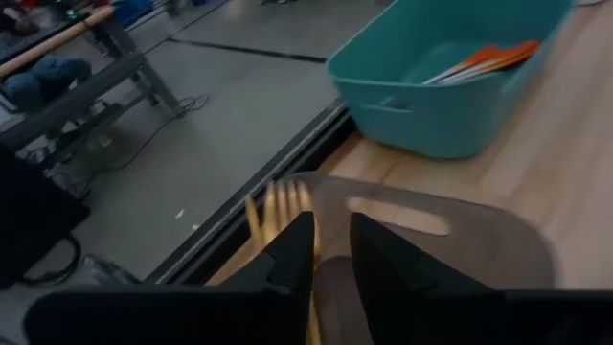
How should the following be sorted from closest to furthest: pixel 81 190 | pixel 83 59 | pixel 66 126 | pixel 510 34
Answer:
pixel 510 34 < pixel 81 190 < pixel 83 59 < pixel 66 126

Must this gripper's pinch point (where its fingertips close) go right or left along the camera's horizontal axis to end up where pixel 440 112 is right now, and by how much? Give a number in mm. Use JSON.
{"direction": "right", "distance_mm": 81}

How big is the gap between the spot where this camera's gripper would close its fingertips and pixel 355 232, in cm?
1.5

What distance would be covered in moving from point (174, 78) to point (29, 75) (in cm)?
115.5

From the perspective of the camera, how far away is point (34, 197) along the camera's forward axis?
1.64m

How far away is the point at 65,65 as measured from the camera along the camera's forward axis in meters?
2.08

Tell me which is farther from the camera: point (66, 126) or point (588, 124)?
point (66, 126)

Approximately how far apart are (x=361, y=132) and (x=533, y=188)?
145 millimetres

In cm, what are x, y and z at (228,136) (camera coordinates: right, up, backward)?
(-50.5, 24.6, -196.3)

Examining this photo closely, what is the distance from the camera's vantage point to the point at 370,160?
0.933 ft

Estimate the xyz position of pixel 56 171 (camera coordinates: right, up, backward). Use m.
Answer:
(-1.843, 0.033, -2.249)

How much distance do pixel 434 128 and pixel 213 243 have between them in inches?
7.72

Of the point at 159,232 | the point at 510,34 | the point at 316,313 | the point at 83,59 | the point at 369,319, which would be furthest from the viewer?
the point at 83,59

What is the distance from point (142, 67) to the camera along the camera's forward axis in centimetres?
215.3

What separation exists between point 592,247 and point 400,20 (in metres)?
0.26

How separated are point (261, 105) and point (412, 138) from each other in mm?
1954

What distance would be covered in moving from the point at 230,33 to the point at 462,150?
12.118 ft

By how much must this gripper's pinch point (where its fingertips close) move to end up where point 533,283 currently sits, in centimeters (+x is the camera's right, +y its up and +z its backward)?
(11.9, -4.3, -6.7)

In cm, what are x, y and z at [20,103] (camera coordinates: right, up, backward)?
(-186.9, 47.1, -199.5)

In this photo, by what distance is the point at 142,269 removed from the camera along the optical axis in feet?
4.61

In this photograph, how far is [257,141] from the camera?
1827mm

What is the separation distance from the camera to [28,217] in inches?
63.14

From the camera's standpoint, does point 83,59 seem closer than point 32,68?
No

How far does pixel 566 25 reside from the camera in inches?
12.80

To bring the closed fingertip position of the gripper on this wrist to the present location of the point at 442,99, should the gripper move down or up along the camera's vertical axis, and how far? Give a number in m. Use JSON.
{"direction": "up", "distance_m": 0.070}

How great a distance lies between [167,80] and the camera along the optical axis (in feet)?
9.94
